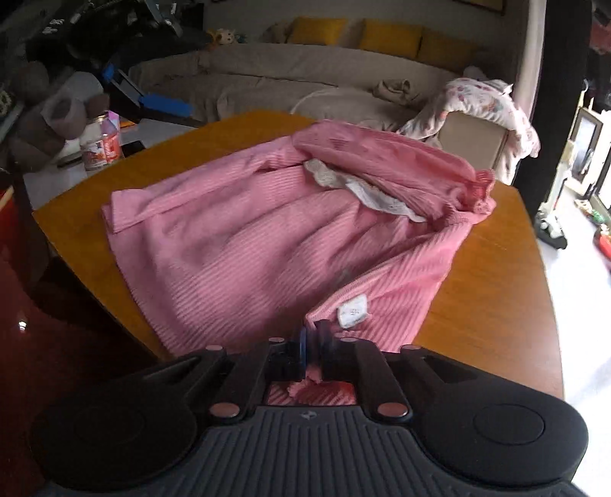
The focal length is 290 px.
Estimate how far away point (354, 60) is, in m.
1.427
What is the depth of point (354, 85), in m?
1.460
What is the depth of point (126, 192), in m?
0.233
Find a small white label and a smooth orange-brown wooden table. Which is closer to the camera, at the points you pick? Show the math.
Small white label: at (353, 312), depth ≈ 14.9 cm
Smooth orange-brown wooden table: at (497, 291), depth ≈ 22.5 cm
Depths: 14.9 < 22.5
Closer to the camera: small white label
